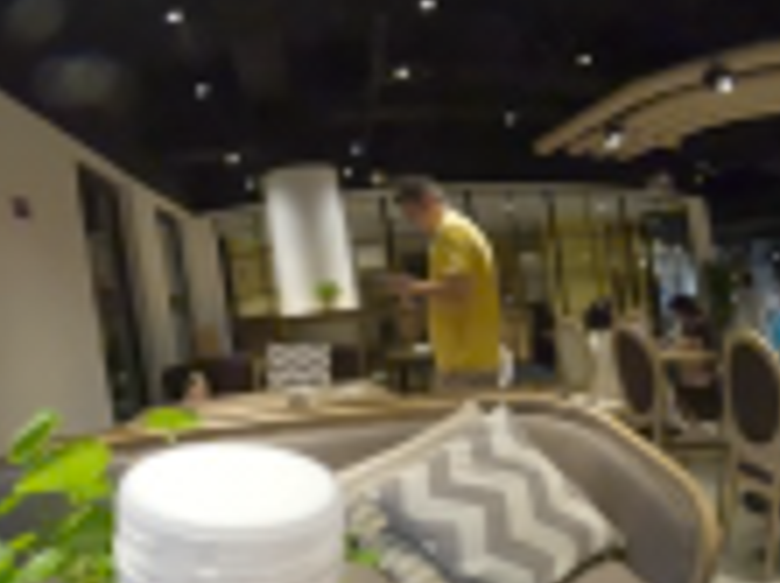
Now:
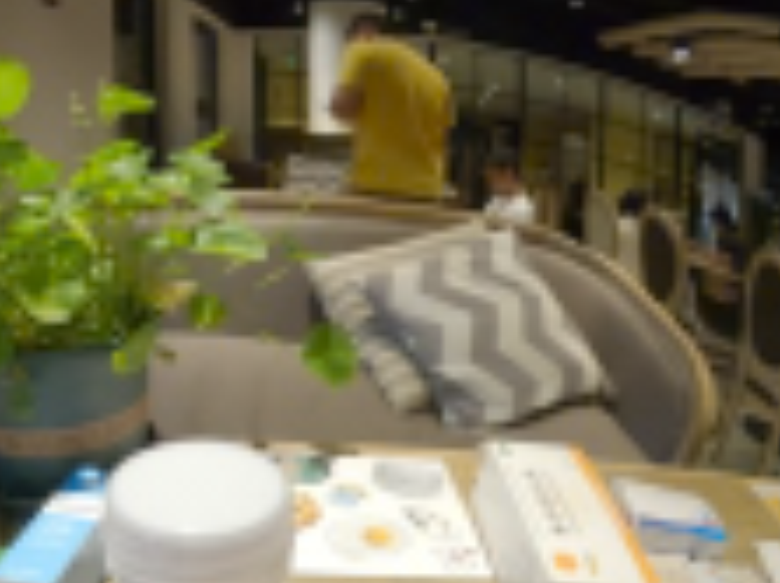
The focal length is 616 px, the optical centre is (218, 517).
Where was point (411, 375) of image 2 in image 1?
[434, 579]
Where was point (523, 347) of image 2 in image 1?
[535, 527]
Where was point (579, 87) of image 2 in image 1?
[526, 206]
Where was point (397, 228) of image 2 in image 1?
[397, 428]
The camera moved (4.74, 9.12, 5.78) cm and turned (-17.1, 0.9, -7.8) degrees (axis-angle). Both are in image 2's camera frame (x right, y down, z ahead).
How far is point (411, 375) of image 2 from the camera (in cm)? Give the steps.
Same point in image 1: (434, 579)
Lens distortion: too large to triangulate
Estimated depth ~ 108.2 cm
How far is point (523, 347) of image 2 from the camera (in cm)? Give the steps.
Same point in image 1: (535, 527)
Lens distortion: too large to triangulate
Estimated depth ~ 101.4 cm
